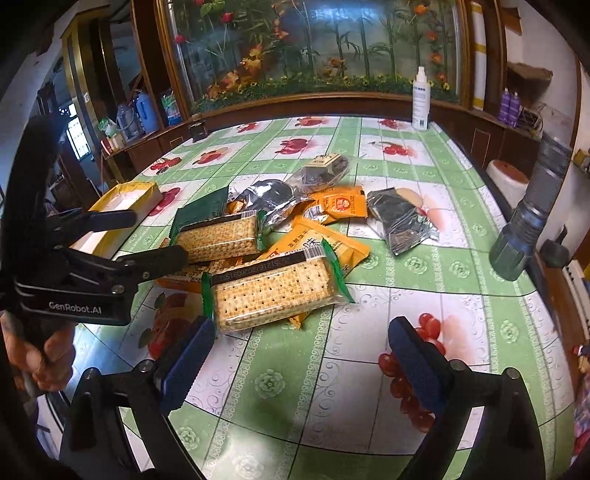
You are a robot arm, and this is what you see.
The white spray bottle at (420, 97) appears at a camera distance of 15.3in.
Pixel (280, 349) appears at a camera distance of 6.4in.
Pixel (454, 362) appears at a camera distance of 2.6in.
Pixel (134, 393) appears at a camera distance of 1.9in.
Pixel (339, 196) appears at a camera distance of 9.3in.
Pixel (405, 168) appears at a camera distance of 12.6in.
